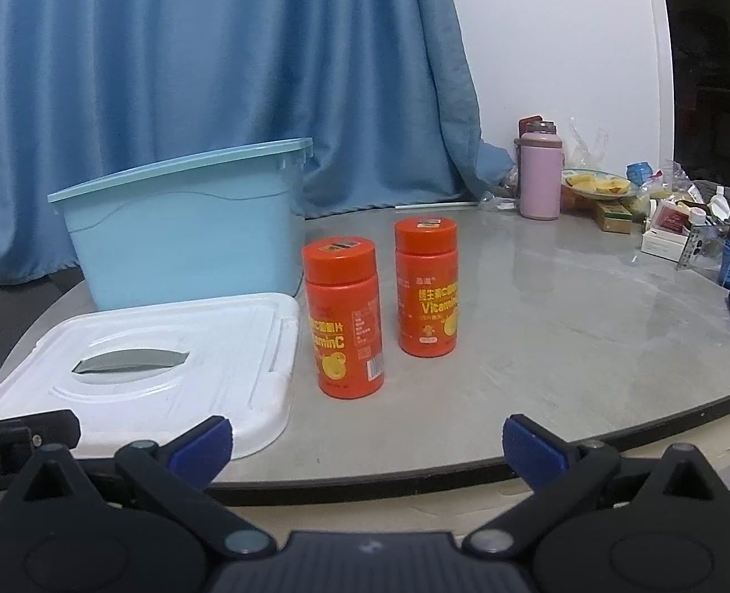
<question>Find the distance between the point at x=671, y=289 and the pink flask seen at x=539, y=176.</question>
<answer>14.4 inches</answer>
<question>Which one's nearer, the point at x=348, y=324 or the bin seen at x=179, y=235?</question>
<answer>the point at x=348, y=324</answer>
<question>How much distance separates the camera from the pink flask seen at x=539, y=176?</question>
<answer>28.2 inches</answer>
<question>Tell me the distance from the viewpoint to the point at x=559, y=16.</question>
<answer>32.1 inches</answer>
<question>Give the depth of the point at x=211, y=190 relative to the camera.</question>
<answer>15.5 inches</answer>
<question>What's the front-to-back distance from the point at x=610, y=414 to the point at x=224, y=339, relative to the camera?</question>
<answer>4.7 inches</answer>
